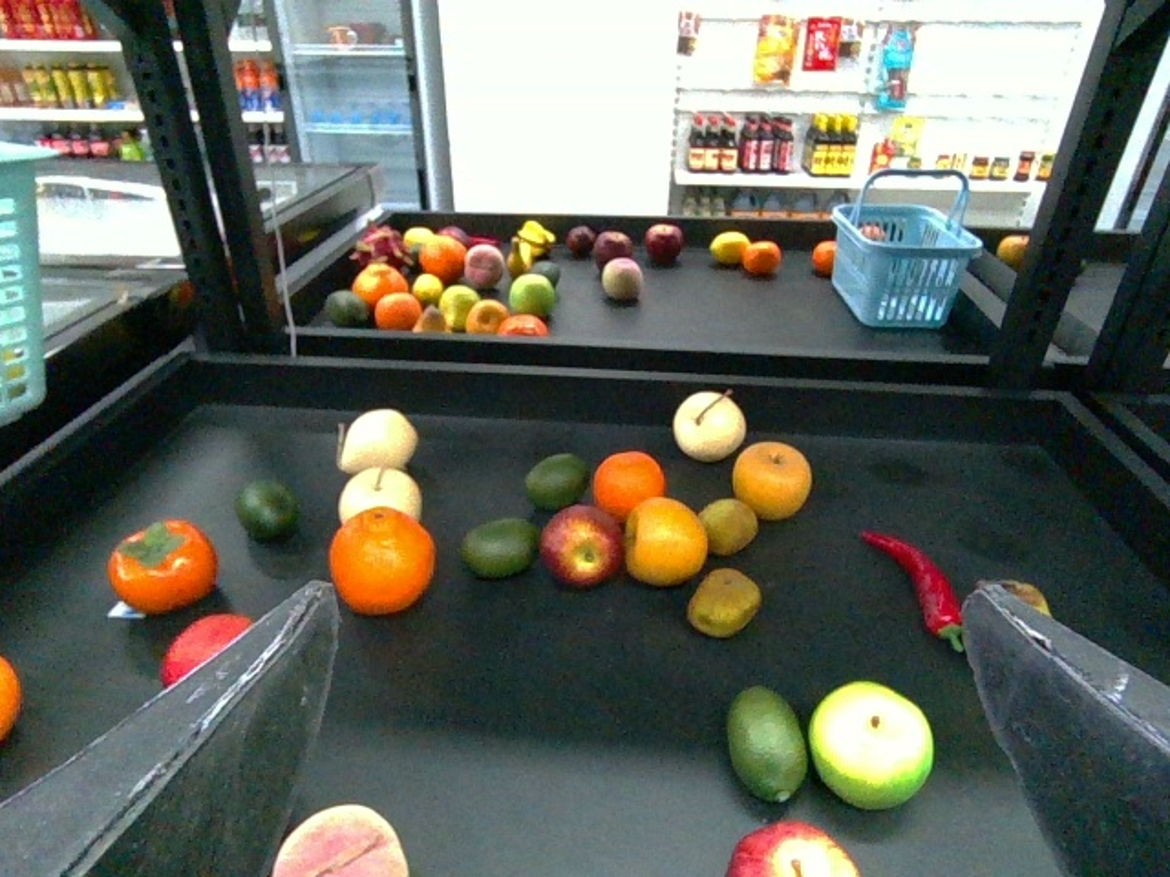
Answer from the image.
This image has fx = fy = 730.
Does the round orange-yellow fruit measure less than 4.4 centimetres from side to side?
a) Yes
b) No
b

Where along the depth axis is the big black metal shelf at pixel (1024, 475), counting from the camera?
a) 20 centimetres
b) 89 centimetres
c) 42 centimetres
b

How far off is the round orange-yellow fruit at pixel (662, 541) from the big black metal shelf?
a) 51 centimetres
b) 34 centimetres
a

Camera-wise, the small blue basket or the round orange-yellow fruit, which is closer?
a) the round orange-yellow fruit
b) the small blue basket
a

